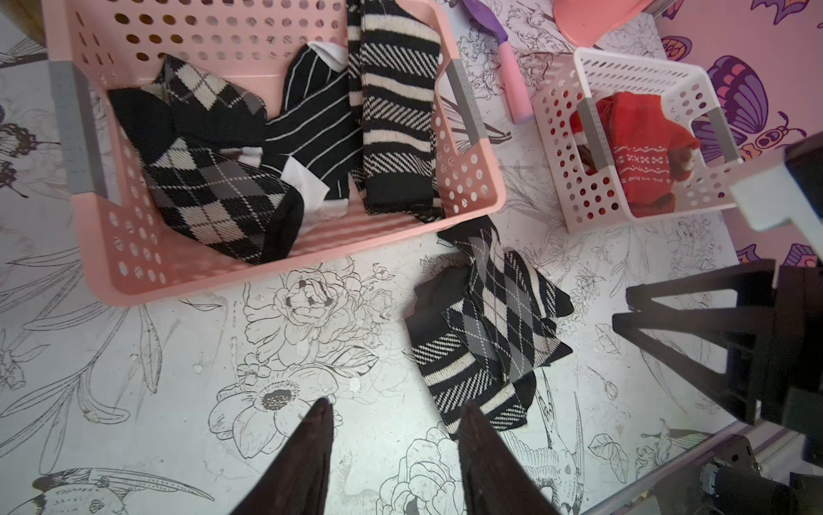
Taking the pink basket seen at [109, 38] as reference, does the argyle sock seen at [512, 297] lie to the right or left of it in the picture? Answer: Right
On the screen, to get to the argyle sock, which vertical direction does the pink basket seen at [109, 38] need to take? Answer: Down
